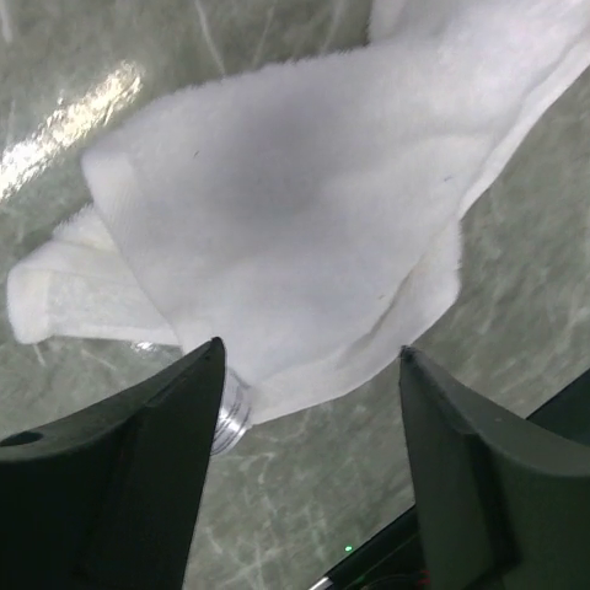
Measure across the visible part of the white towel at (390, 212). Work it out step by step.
Physical size ~ 16.0 cm
Edges: (320, 58), (438, 318)
Size in the image = sqrt((438 - 320)**2 + (318 - 58)**2) = 286 px
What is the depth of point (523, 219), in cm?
29.6
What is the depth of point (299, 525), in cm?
33.5
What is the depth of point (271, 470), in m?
0.310
